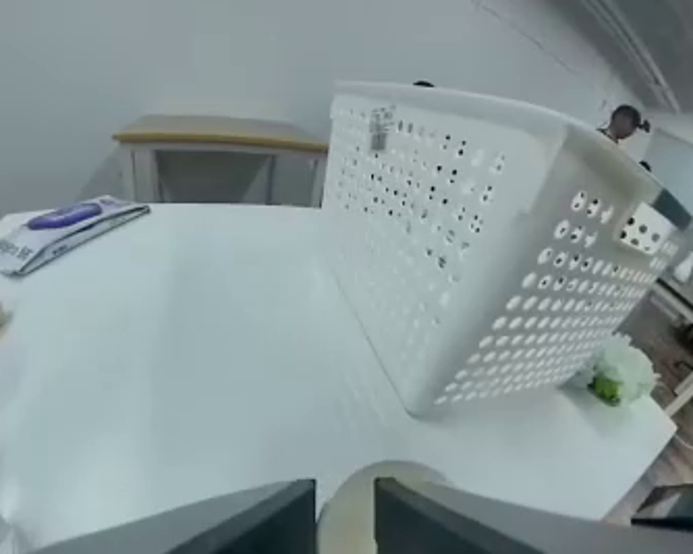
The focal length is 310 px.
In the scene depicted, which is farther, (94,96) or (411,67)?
(411,67)

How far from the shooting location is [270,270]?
1.235ft

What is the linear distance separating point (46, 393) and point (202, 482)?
0.14m

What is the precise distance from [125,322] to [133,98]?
2.31 metres

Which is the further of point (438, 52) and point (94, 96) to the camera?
point (438, 52)

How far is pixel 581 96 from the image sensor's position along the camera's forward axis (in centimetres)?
314.0

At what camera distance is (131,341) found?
22.7 centimetres

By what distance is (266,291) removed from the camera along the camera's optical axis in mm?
337

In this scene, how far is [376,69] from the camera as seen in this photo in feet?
7.55

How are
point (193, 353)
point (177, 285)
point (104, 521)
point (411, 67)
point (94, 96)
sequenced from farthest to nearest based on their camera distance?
point (411, 67) → point (94, 96) → point (177, 285) → point (193, 353) → point (104, 521)

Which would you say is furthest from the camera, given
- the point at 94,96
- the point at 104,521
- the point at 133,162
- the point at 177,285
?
the point at 94,96

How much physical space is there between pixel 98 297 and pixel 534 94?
13.170ft

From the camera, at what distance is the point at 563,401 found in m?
0.29

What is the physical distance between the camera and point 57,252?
0.29 metres

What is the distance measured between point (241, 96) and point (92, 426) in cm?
242.5

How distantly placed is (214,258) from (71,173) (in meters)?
2.38

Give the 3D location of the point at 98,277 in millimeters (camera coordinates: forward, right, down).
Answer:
(285, -266, -9)

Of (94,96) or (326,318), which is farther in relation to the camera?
(94,96)

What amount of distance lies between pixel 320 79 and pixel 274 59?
366 millimetres

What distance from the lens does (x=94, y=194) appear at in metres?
1.92

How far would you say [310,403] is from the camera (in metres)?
0.22

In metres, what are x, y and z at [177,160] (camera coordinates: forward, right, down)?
(2.074, -1.201, -0.872)

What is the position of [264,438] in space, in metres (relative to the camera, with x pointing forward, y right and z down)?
(0.186, -0.055, 0.107)
